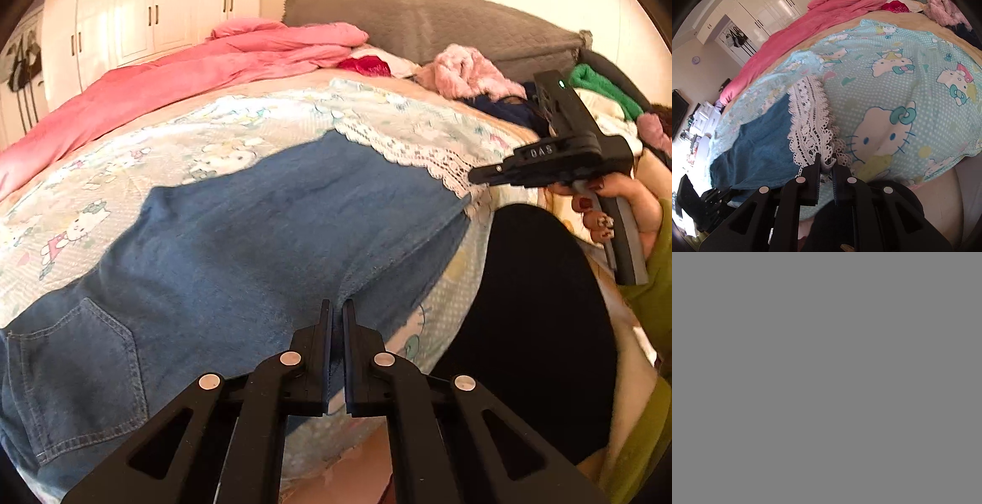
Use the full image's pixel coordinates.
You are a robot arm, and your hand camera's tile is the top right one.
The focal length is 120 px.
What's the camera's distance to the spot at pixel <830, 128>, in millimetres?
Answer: Around 148 millimetres.
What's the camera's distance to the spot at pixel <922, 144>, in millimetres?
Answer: That's 101 millimetres.
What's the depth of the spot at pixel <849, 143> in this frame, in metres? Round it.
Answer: Its depth is about 0.14 metres.
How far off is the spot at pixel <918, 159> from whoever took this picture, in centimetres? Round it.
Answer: Around 10 centimetres.
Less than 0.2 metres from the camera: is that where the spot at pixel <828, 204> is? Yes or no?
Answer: yes
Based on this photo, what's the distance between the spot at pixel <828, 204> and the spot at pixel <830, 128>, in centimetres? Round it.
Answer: They're about 10 centimetres apart.
